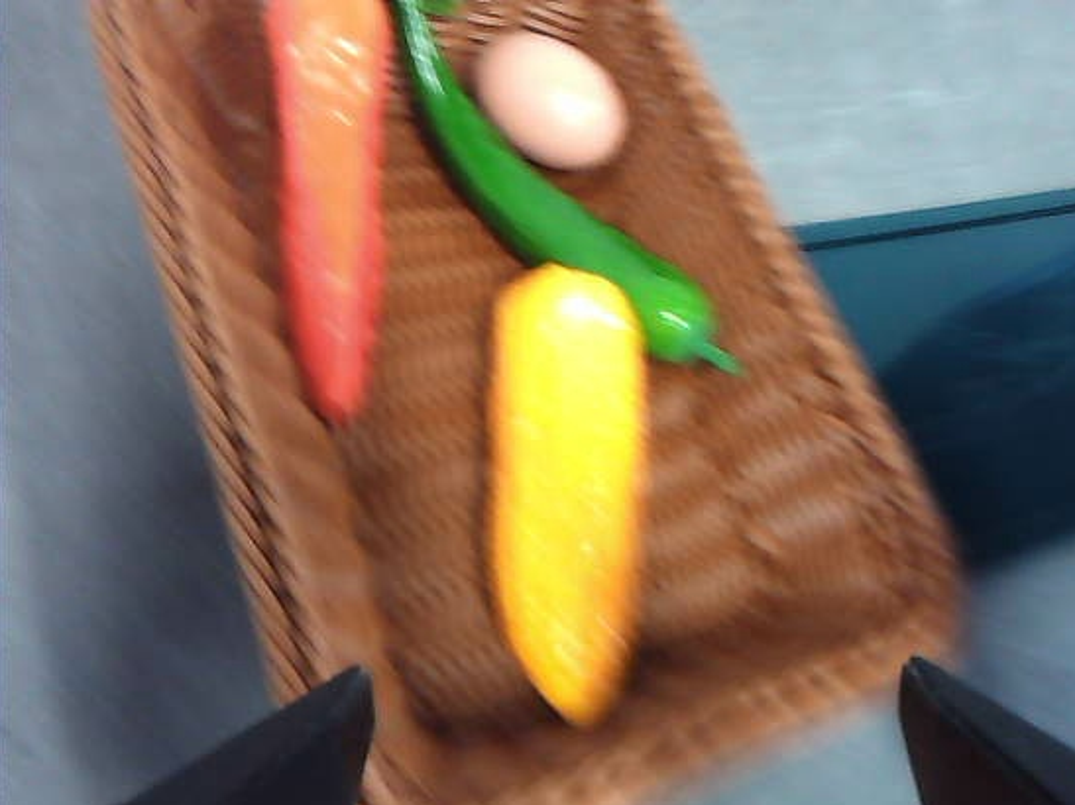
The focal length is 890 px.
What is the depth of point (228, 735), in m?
0.263
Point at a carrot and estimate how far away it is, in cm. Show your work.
Location: (327, 187)
Endpoints: (280, 212), (382, 212)
Size in pixels = 382 - 280 = 102 px
Real size ≈ 3.1 cm
Distance from the camera = focal length · real size / size in pixels = 890 · 3.1 / 102 = 27.0 cm
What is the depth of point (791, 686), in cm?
25.1
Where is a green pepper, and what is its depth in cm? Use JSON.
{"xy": [557, 218], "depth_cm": 32.3}
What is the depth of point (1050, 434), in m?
0.393
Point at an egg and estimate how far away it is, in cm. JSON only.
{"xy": [551, 101], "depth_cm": 33.3}
